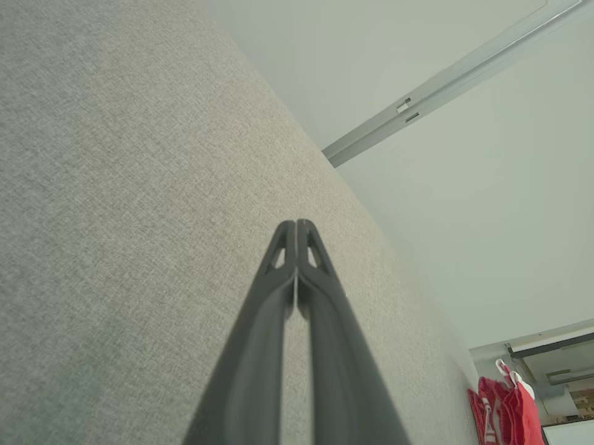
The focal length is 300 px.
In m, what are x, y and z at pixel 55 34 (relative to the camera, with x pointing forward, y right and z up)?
(0.170, -0.149, 0.116)

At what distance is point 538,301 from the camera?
1.003 metres

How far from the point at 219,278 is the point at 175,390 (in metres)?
0.067

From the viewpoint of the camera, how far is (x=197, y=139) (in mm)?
229

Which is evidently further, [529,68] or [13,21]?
[529,68]

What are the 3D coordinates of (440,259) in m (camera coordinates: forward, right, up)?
(0.967, 0.457, -0.116)

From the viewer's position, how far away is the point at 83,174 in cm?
15.3

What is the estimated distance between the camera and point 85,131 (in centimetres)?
16.2

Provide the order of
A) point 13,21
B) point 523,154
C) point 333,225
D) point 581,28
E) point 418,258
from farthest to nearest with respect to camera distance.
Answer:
point 418,258
point 523,154
point 581,28
point 333,225
point 13,21

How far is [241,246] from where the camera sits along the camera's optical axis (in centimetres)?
22.1

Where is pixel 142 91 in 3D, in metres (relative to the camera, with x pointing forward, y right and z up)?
(0.206, -0.110, 0.094)

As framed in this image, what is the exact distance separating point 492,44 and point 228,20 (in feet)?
1.837

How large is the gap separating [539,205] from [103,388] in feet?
3.288

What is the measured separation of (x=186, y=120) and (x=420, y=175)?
715 millimetres

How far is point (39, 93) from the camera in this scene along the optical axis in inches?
5.91

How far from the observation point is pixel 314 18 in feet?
2.026

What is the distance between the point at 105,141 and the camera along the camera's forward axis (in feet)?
0.554

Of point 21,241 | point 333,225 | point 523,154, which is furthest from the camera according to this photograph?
point 523,154

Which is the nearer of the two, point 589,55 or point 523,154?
point 589,55

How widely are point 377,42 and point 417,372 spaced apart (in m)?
0.623

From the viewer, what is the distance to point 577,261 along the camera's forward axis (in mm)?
886
